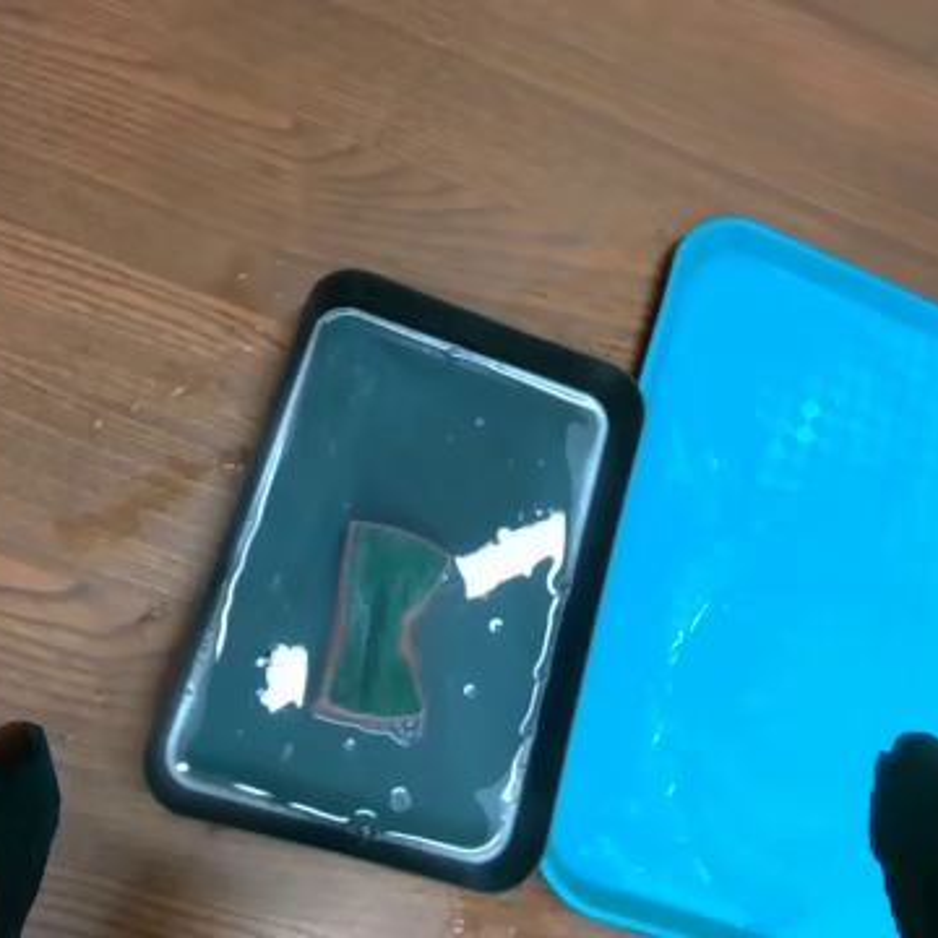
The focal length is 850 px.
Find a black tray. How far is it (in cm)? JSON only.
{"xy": [449, 439], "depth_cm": 45.7}
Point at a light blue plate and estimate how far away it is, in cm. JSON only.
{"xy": [837, 590], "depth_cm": 50.1}
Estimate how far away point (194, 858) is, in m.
0.388
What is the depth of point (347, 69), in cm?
50.3
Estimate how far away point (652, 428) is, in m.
0.496
